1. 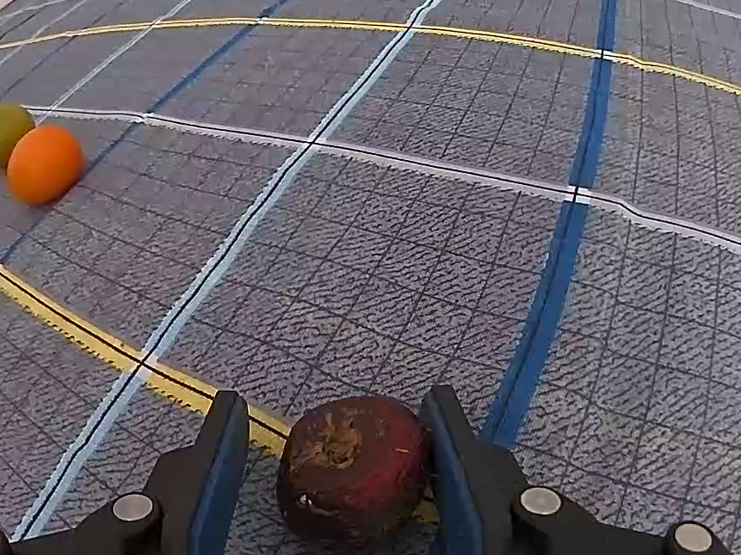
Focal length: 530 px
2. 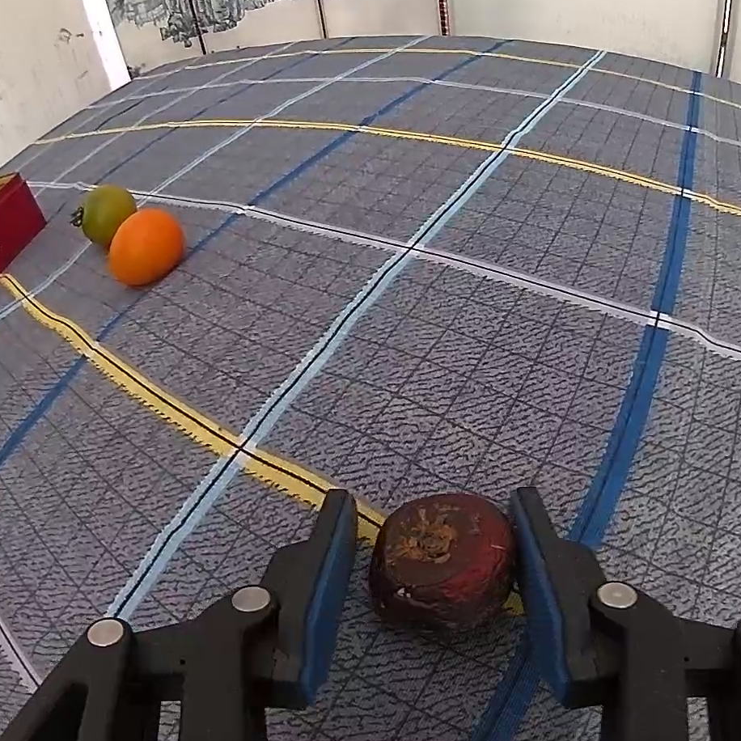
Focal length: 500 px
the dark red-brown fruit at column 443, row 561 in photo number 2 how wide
Probably around 1.2 in.

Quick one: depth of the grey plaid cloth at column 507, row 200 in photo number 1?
Close to 6.7 in.

